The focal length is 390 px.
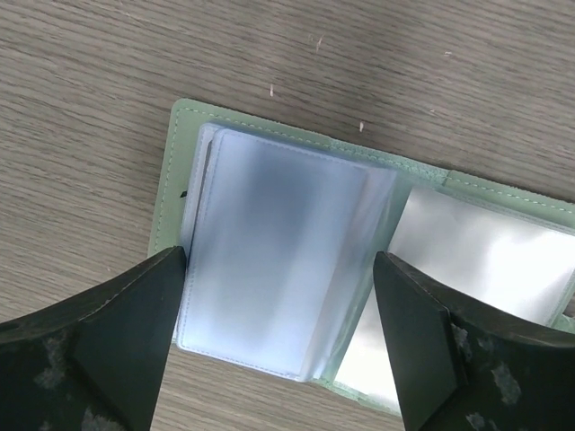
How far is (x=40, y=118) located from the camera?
5.91 inches

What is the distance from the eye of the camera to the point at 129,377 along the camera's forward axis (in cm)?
9.8

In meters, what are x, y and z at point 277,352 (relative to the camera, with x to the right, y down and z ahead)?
(-0.004, 0.056, 0.158)

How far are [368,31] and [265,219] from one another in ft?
0.24

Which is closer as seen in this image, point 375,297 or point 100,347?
point 100,347

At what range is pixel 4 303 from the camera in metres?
0.18

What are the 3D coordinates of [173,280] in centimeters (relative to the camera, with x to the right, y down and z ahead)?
(-4.0, 2.3, 13.8)

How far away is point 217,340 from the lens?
0.519ft

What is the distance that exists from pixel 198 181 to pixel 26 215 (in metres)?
0.08

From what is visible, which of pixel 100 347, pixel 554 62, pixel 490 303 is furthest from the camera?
pixel 490 303

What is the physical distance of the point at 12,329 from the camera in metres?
0.07

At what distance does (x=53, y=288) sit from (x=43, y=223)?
3.1 cm

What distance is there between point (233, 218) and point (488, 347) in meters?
0.10

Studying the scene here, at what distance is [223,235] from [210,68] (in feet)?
0.20

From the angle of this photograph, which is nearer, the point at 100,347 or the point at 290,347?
the point at 100,347

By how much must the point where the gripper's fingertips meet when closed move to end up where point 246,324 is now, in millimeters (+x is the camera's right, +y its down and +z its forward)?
(-12, 26, 5)

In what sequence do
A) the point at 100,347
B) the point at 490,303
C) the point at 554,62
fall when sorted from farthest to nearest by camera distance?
the point at 490,303 > the point at 554,62 > the point at 100,347

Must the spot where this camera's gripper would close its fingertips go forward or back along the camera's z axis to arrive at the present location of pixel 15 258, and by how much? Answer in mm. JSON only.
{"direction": "forward", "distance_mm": 20}

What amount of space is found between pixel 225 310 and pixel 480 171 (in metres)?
0.11

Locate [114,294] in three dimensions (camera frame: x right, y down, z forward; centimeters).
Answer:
(-4.4, 2.0, 9.7)

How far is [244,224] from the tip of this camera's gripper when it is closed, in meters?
0.02

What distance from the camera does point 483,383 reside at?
0.224 ft

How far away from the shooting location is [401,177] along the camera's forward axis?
0.14 m

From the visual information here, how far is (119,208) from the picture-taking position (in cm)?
15.8

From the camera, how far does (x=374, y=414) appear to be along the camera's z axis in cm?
17.6

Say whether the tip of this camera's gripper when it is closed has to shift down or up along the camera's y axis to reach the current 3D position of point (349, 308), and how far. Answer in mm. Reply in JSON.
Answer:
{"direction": "down", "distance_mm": 20}
